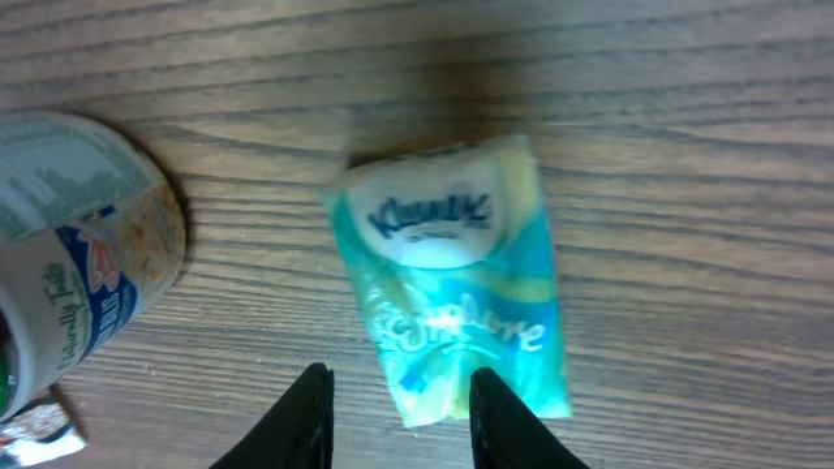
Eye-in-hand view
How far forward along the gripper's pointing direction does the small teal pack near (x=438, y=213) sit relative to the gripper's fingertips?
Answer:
17 mm
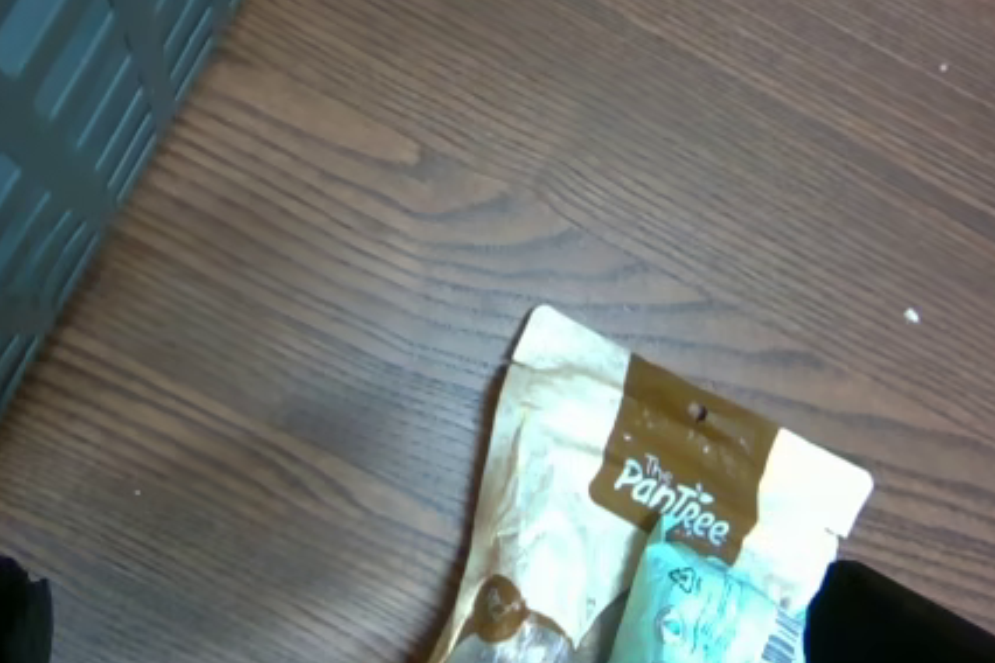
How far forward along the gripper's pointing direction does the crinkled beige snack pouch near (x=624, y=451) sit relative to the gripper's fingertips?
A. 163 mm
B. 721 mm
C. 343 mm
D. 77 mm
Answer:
A
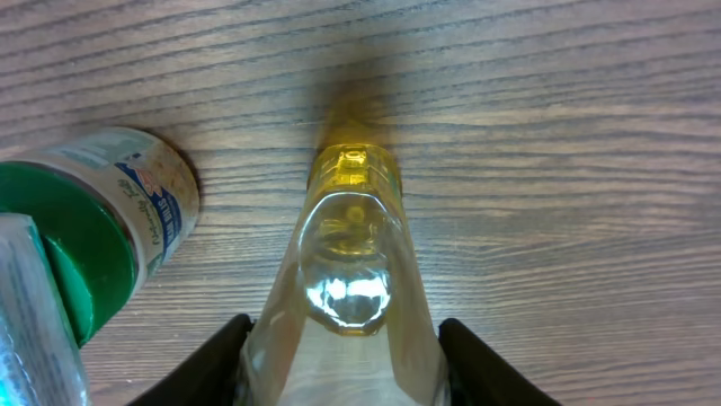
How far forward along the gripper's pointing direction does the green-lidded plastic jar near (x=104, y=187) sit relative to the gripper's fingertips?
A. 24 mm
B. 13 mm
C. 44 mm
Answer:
C
